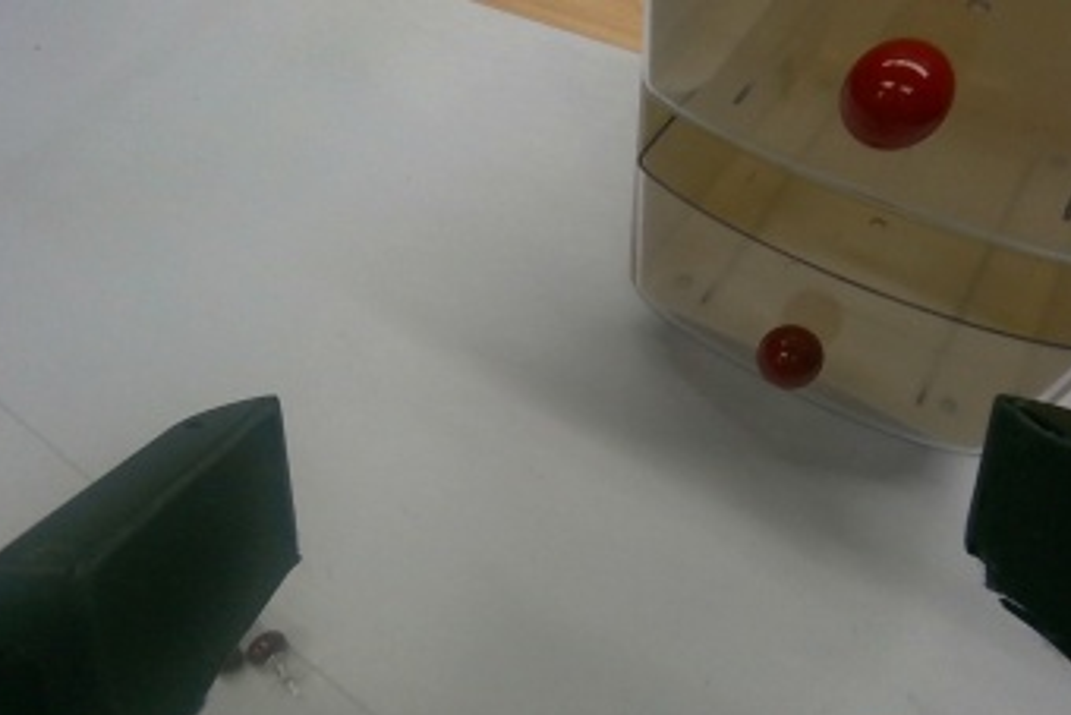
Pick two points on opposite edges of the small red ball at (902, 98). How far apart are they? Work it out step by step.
True size ~ 1.8 cm
Edges: (861, 58), (935, 131)
Size in pixels = sqrt((935 - 861)**2 + (131 - 58)**2) = 104 px
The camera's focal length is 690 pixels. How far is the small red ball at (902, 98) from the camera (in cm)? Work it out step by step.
Distance from the camera = focal length * true size / size in pixels = 690 * 1.8 / 104 = 11.9 cm
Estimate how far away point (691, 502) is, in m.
0.224
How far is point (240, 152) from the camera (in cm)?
32.6
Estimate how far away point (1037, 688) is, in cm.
19.0
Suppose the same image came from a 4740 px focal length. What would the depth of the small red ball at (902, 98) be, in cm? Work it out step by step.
Distance from the camera = focal length * true size / size in pixels = 4740 * 1.8 / 104 = 82.0 cm
